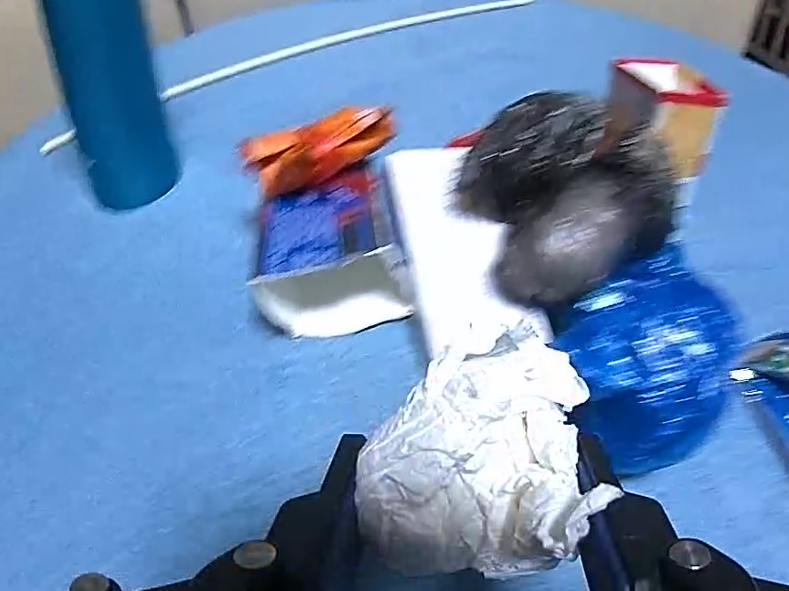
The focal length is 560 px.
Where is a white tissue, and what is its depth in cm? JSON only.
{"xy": [467, 480], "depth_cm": 9.8}
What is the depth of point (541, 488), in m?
0.099
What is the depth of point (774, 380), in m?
0.222
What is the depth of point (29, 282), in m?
0.248
